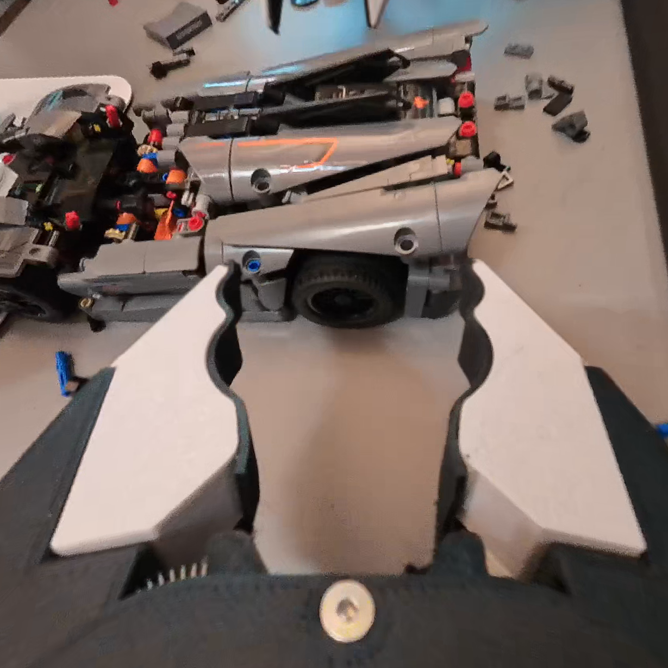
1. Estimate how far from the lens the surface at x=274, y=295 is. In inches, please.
7.3 inches.
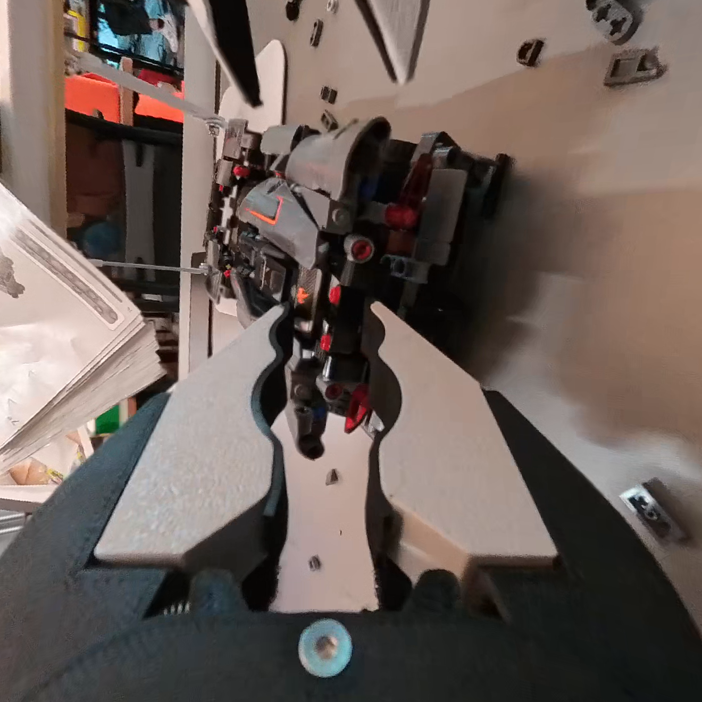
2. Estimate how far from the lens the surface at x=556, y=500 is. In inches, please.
2.8 inches.
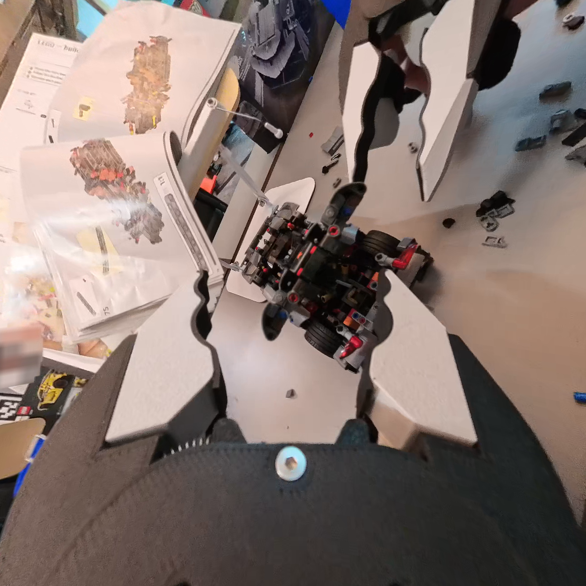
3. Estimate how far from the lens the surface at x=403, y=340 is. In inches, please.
3.3 inches.
